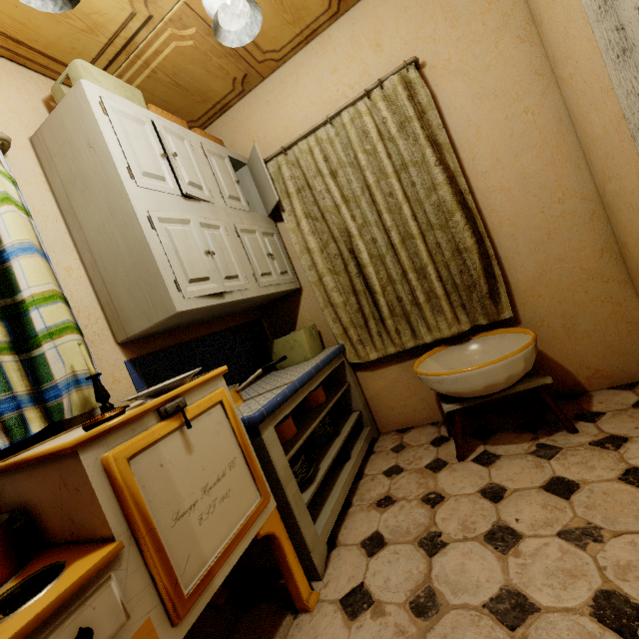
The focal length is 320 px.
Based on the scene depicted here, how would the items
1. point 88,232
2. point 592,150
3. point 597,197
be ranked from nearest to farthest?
1. point 88,232
2. point 592,150
3. point 597,197

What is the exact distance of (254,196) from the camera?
2564 millimetres

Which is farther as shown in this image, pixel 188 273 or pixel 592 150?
pixel 592 150

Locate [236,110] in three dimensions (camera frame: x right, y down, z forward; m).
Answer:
(-0.68, -1.70, 2.59)

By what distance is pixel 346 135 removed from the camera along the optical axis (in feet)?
7.29

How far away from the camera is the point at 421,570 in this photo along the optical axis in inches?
50.6

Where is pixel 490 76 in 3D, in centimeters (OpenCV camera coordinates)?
(104, -147, 193)

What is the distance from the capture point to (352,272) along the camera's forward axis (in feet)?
7.91

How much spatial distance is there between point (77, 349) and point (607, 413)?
2691 millimetres

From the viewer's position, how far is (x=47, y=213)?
1.56 m

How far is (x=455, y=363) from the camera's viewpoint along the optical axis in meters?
2.17

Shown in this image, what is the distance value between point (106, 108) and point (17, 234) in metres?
0.69

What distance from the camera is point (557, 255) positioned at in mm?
1969

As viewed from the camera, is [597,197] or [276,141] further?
[276,141]

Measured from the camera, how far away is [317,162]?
91.0 inches

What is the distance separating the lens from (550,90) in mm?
1842

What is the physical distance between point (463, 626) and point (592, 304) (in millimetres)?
1858

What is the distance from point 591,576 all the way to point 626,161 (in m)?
1.73

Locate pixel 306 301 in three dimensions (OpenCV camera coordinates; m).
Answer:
(-0.11, -0.15, 2.66)

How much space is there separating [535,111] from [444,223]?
792 mm

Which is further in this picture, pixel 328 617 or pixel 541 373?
pixel 541 373

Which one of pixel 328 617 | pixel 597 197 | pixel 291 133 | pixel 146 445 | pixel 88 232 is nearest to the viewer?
pixel 146 445

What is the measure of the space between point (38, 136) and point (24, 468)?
1.58 metres
